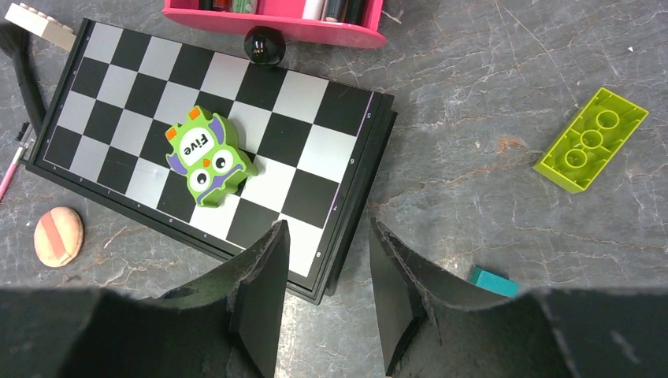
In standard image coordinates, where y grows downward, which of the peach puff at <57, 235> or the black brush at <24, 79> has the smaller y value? the black brush
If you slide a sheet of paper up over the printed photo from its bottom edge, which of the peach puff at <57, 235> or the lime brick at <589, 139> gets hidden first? the peach puff
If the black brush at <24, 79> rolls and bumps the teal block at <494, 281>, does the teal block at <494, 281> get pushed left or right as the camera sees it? right
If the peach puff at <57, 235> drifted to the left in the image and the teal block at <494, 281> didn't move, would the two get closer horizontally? no
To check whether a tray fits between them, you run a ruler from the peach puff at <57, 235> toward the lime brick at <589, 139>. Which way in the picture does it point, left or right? right
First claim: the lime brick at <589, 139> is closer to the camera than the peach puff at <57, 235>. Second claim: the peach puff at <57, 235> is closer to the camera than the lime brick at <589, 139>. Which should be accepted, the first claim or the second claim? the first claim
